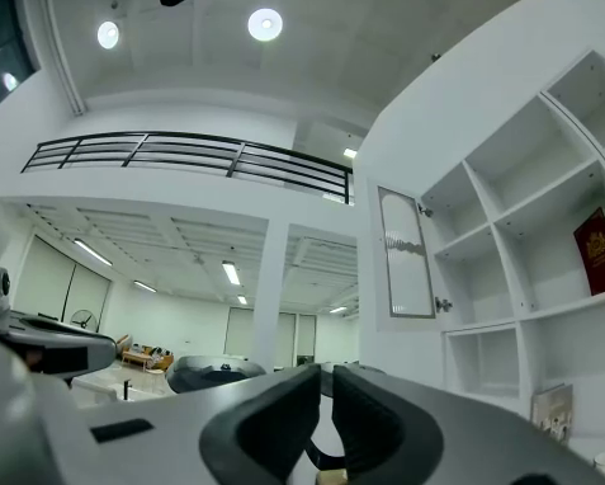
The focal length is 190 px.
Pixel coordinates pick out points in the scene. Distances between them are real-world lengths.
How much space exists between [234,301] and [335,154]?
5429 millimetres

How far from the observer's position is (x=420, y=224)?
768 mm

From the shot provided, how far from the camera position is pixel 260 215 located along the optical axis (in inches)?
78.02

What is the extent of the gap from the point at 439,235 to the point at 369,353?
1136 millimetres

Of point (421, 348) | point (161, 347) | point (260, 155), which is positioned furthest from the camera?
point (161, 347)

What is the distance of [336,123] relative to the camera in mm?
3507

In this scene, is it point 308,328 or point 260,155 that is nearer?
point 260,155

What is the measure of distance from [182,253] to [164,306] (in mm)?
4458

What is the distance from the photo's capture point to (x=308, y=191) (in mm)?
2697

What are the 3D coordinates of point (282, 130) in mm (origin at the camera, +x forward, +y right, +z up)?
(3422, -406, 2101)

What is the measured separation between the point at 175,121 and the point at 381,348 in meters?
4.561

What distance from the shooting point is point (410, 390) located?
5.5cm

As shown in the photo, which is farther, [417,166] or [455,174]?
[417,166]

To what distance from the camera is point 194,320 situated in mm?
6017

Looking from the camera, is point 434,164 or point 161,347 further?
point 161,347

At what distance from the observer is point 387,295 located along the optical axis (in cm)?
57.3

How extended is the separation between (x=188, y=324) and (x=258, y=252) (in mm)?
4984

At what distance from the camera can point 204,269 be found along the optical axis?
3.974 meters

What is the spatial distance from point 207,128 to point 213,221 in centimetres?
211.2

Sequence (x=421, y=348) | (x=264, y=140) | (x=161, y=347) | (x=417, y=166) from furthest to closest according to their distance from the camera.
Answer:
(x=161, y=347) > (x=264, y=140) > (x=417, y=166) > (x=421, y=348)

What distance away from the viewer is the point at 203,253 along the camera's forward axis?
132.48 inches

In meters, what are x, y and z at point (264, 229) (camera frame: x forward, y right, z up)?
(2.124, -0.419, 0.150)

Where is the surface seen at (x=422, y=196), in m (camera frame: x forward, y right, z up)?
(0.847, 0.591, 0.248)
